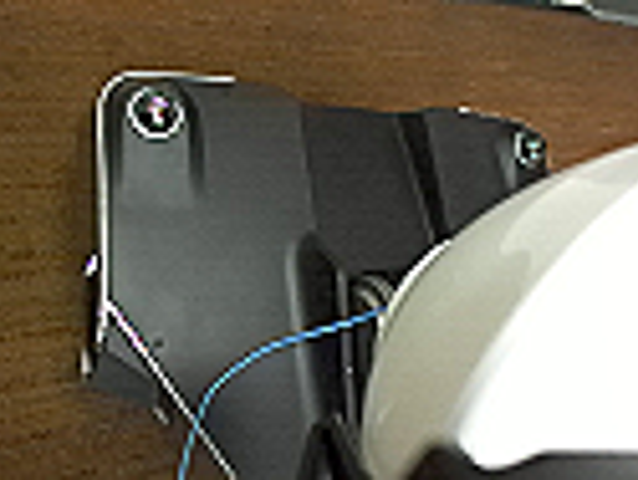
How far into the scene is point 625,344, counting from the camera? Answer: 121 millimetres.
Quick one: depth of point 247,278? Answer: 464 millimetres.
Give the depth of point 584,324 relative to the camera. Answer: 122 millimetres.
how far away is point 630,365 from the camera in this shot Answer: 120 millimetres.
